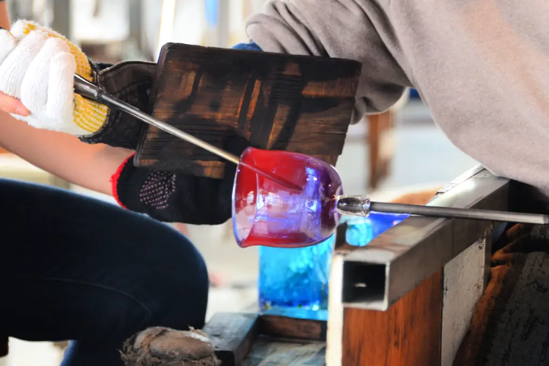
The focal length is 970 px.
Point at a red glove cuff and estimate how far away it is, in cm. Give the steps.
Location: (116, 178)
Edge pixels: (116, 202), (130, 155)
Span in the image = sqrt((130 - 116)**2 + (202 - 155)**2) = 49 px
True span ~ 5.4 cm
Distance = focal length * true span / span in the image = 970 * 5.4 / 49 = 106.9 cm
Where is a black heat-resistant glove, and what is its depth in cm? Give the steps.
Location: (178, 192)
Edge pixels: (113, 194), (231, 189)
Span in the image = sqrt((231 - 113)**2 + (194 - 189)**2) = 118 px
True span ~ 12.6 cm
Distance = focal length * true span / span in the image = 970 * 12.6 / 118 = 103.6 cm
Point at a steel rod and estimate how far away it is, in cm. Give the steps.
Location: (145, 118)
Edge pixels: (74, 80), (238, 161)
Span in the image = sqrt((238 - 74)**2 + (161 - 80)**2) = 183 px
True span ~ 16.8 cm
Distance = focal length * true span / span in the image = 970 * 16.8 / 183 = 89.0 cm
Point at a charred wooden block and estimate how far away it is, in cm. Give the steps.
Location: (246, 106)
Edge pixels: (151, 112), (353, 96)
Span in the image = sqrt((353 - 151)**2 + (112 - 96)**2) = 203 px
True span ~ 20.5 cm
Distance = focal length * true span / span in the image = 970 * 20.5 / 203 = 98.0 cm
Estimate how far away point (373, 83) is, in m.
1.092
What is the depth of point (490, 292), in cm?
89.8
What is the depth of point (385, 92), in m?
1.113
